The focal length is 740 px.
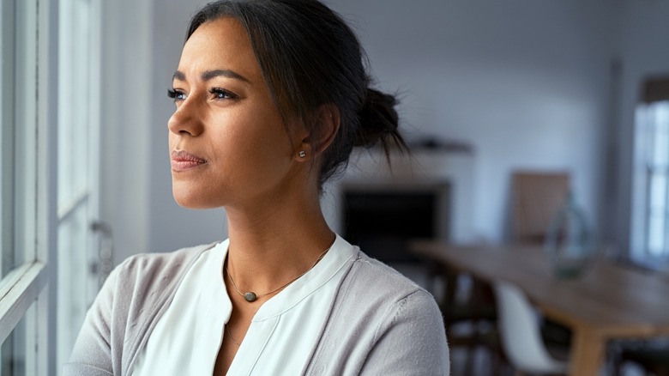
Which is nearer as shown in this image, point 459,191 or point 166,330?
point 166,330

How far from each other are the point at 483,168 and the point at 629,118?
151 centimetres

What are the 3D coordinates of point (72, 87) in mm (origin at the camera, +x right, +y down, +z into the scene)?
(-692, -264, 1951)

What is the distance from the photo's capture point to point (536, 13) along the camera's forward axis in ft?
23.6

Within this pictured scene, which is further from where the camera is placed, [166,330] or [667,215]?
[667,215]

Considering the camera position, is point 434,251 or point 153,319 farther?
point 434,251

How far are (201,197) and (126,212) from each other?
1.32m

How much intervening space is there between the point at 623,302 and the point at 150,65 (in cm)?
224

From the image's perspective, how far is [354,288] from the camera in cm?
112

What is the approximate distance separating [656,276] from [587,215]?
375cm

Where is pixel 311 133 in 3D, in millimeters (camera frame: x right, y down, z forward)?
(-35, -84, 1144)

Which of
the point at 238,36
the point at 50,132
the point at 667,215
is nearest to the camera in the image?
the point at 238,36

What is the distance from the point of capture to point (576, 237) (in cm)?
377

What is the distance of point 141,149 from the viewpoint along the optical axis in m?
2.26

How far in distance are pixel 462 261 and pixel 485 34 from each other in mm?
3547

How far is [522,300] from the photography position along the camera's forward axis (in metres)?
3.23

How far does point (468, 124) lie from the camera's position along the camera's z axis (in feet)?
23.4

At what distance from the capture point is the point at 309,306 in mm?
1124

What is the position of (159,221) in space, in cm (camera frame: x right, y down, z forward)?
(-53, 10, 226)

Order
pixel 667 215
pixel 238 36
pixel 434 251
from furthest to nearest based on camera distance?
pixel 667 215 → pixel 434 251 → pixel 238 36

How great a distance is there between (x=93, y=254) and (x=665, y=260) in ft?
18.7

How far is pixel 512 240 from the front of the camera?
23.6ft

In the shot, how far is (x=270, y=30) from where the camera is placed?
107 cm
